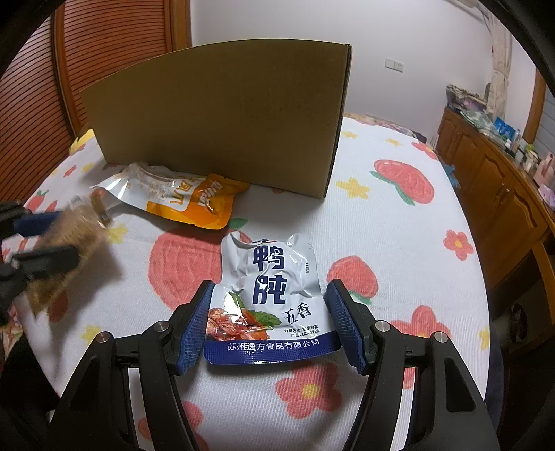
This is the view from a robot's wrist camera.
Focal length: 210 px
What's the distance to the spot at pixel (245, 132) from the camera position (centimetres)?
About 14.5 centimetres.
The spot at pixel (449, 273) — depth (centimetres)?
12.2 centimetres, roughly.
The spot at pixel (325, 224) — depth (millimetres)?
Maybe 158 millimetres.
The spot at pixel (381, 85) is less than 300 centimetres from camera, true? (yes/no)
yes
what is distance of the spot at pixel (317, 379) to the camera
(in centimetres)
Roughly 9.0 centimetres.
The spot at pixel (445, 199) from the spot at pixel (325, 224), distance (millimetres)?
159 millimetres
